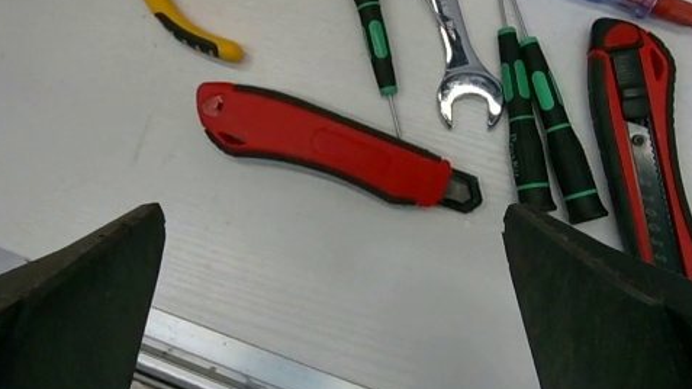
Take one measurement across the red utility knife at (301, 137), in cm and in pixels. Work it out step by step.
True size ~ 15.6 cm
Edge pixels: (196, 106), (480, 190)
Apparent size = sqrt((480 - 196)**2 + (190 - 106)**2) = 296 px
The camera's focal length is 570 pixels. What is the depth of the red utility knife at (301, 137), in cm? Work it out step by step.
Depth = focal length * true size / apparent size = 570 * 15.6 / 296 = 30.0 cm
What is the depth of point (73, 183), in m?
0.335
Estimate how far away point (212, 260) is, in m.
0.313
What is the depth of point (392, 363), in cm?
28.8
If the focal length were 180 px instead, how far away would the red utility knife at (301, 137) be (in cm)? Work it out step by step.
Depth = focal length * true size / apparent size = 180 * 15.6 / 296 = 9.5 cm
